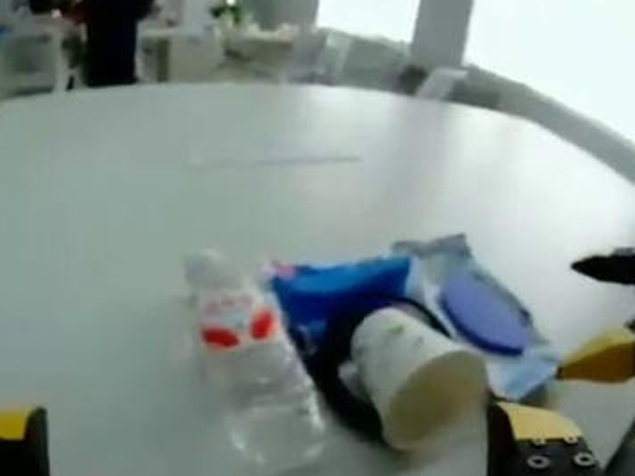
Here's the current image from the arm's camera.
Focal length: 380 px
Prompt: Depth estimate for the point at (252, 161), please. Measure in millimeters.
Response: It's about 562 mm away.

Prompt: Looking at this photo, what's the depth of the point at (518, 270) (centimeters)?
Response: Depth: 44.2 cm.

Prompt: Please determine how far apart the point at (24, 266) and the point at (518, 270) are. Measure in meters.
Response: Close to 0.563 m.

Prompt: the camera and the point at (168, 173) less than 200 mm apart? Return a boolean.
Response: false

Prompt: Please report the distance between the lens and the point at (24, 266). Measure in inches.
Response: It's roughly 11.0 in from the lens.

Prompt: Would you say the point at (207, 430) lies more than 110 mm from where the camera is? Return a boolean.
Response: true

